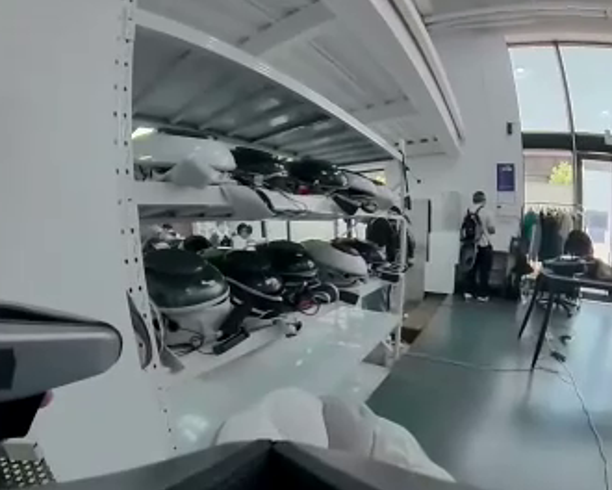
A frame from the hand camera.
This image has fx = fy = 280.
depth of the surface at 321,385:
120.0 cm
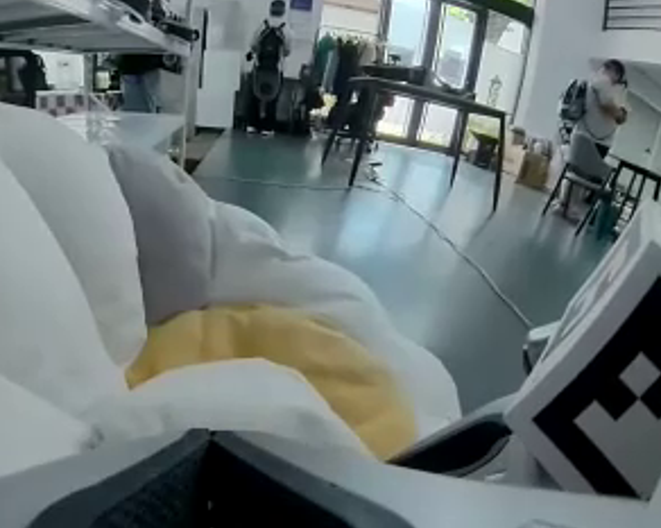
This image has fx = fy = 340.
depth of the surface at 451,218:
224.2 cm
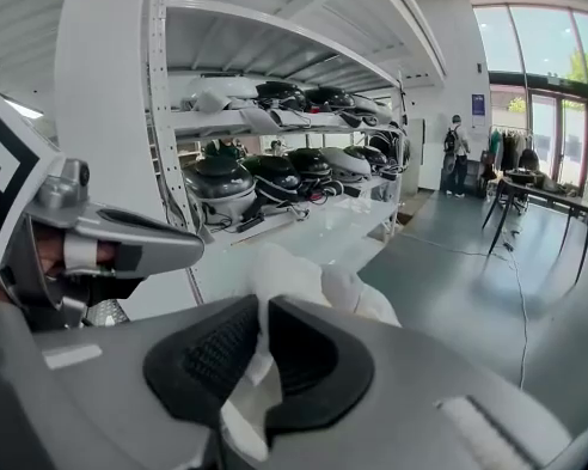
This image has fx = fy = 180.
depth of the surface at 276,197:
81.5 cm
